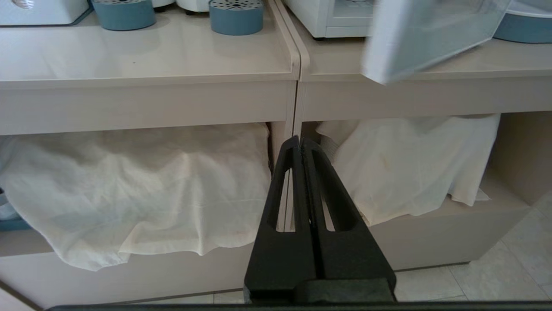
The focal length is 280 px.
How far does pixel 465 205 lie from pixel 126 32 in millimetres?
1075

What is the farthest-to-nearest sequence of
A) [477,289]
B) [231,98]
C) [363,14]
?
[477,289]
[363,14]
[231,98]

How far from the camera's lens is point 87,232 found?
0.764m

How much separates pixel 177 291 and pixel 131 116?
0.747 meters

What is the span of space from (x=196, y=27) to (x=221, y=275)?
30.19 inches

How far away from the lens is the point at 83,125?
0.494 meters

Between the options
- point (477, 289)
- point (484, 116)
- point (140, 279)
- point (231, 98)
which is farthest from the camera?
point (477, 289)

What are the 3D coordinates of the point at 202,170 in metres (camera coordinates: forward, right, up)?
(0.732, -0.194, -0.030)

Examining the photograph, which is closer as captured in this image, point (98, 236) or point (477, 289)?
point (98, 236)

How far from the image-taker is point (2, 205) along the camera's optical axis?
75.4cm

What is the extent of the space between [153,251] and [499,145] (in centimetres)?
120.4

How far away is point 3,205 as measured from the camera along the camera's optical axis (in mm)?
754

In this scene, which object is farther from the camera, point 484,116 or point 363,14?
point 484,116

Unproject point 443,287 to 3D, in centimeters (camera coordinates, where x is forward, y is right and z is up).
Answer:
(110.9, 66.2, -51.2)

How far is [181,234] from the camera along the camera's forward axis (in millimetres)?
773

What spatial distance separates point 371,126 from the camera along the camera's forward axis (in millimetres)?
709

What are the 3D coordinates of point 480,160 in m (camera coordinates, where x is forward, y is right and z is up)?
(0.814, 0.592, -0.006)

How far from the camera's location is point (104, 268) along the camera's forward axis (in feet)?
2.688

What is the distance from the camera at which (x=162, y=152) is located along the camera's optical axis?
726 millimetres

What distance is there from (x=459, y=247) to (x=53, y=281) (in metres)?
1.386

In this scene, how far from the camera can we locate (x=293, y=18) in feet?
2.230

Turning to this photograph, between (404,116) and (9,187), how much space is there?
3.223ft

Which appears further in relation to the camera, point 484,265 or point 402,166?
point 484,265
